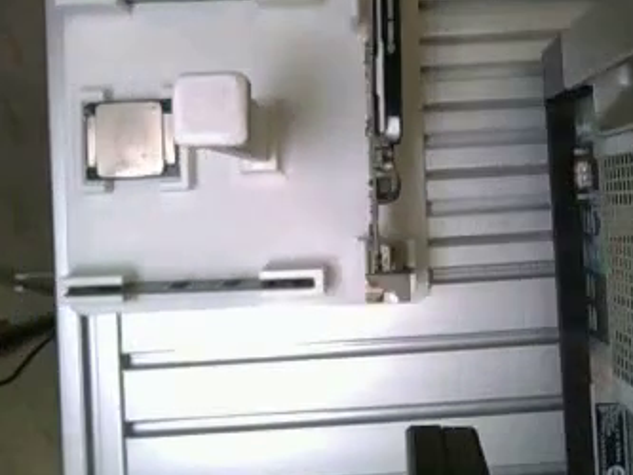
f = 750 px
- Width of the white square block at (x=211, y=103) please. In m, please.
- About 0.029 m.
